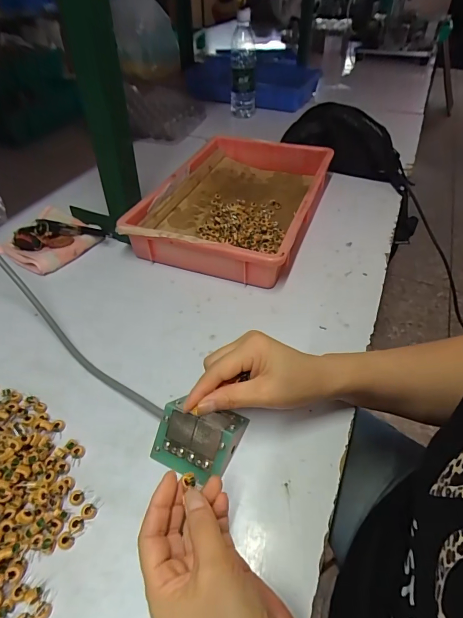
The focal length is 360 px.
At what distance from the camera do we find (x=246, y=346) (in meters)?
0.312

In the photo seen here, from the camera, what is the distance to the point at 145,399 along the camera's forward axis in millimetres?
372

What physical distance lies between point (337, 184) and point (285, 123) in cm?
47.3

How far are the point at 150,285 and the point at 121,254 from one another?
0.094 meters

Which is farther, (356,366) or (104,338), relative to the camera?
(104,338)

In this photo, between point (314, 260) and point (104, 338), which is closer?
point (104, 338)

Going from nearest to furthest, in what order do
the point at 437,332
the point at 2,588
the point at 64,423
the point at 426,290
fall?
the point at 2,588 < the point at 64,423 < the point at 437,332 < the point at 426,290

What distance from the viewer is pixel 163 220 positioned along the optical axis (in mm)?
581

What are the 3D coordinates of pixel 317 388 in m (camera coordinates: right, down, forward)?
(0.074, 0.068, 0.308)

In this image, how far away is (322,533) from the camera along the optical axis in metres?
0.288

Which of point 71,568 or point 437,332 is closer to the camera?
point 71,568

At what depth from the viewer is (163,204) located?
0.591 m

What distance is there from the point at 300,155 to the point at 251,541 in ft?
2.161

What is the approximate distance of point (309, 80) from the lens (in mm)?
1086

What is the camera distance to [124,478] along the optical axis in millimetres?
322

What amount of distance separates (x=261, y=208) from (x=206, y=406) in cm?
41.9

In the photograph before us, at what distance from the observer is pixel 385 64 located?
4.849 ft

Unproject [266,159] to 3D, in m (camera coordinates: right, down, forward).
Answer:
(0.072, -0.302, 0.728)

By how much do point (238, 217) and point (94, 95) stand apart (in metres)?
0.258

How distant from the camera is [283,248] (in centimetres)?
45.7

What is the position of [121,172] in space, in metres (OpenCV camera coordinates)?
(-0.155, -0.192, 0.508)

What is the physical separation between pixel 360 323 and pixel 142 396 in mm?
274

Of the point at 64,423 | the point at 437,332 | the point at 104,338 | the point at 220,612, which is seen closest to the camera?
the point at 220,612
